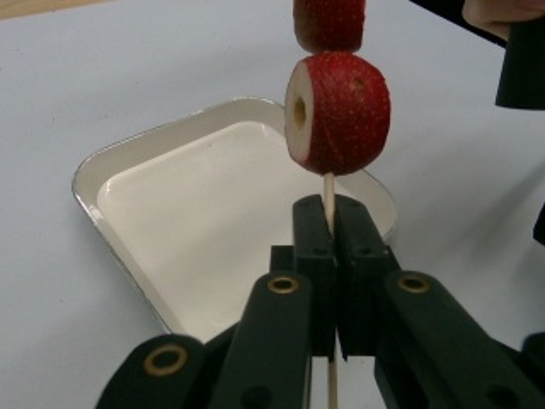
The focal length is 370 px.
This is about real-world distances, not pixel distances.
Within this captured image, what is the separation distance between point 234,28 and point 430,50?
0.21 meters

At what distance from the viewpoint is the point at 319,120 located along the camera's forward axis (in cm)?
7.6

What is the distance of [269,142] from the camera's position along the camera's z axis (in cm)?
27.2

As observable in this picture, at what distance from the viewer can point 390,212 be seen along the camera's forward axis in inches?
8.72

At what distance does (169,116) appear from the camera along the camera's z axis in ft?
0.93

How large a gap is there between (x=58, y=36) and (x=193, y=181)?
21.8 cm

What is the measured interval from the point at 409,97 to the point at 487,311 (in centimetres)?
20.5

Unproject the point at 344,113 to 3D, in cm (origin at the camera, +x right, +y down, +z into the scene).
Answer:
(1.5, -1.9, 7.5)

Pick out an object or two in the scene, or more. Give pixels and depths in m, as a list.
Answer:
- tray (138, 154): 0.242 m

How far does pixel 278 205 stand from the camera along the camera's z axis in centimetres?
23.4

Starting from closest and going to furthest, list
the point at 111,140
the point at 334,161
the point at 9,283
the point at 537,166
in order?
the point at 334,161 < the point at 9,283 < the point at 111,140 < the point at 537,166

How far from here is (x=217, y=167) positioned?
250 mm

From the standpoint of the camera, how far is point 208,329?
181 mm

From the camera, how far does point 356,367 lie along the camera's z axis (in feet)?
0.58

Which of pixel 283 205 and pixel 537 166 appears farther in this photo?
pixel 537 166

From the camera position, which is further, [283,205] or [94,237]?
[283,205]

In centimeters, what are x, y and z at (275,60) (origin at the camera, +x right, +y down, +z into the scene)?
(0.3, -13.7, 35.1)

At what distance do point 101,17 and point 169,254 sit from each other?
28.7 centimetres
